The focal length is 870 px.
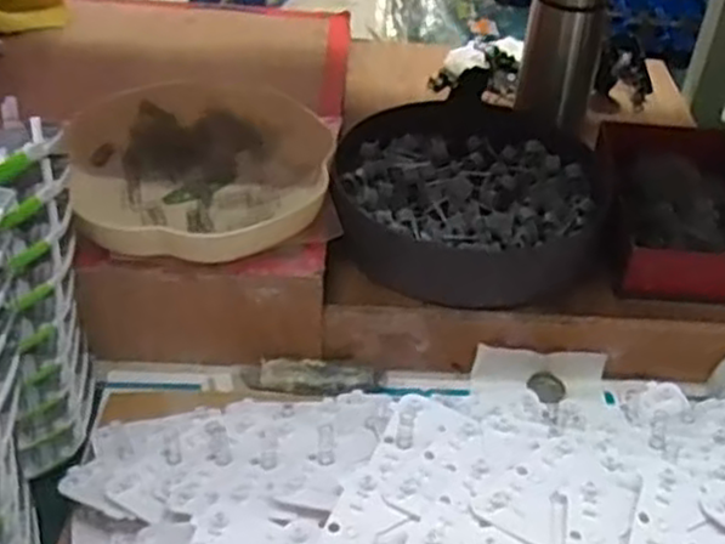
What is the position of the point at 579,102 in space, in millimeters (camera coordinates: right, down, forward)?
(191, -149, 761)

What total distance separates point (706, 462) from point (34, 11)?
74.2 centimetres

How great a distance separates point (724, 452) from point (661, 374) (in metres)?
0.162

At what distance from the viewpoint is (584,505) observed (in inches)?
17.43

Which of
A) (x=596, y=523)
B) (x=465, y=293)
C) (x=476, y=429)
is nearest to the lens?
(x=596, y=523)

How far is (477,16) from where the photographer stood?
116.8 cm

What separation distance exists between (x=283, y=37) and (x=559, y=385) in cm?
44.5

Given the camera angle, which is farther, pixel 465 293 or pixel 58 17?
pixel 58 17

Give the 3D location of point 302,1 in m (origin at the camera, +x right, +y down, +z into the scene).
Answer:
(-0.081, -0.371, 1.206)

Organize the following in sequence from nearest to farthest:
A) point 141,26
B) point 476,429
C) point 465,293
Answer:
point 476,429
point 465,293
point 141,26

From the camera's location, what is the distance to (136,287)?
2.002 ft

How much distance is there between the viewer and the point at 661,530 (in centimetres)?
42.7

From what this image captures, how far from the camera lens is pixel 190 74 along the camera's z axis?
2.698 ft

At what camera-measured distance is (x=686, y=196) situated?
65.1 centimetres

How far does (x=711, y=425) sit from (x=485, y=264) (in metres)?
0.186

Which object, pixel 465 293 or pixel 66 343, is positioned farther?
pixel 465 293

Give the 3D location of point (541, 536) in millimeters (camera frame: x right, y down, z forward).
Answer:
(89, 132, 432)

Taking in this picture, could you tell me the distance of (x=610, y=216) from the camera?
2.147 feet

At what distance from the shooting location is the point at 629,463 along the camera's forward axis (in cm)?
47.8

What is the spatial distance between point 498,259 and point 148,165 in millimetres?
271

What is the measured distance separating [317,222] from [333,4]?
25.34 inches

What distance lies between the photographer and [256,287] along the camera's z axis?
0.613 metres

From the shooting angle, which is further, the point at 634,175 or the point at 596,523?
the point at 634,175
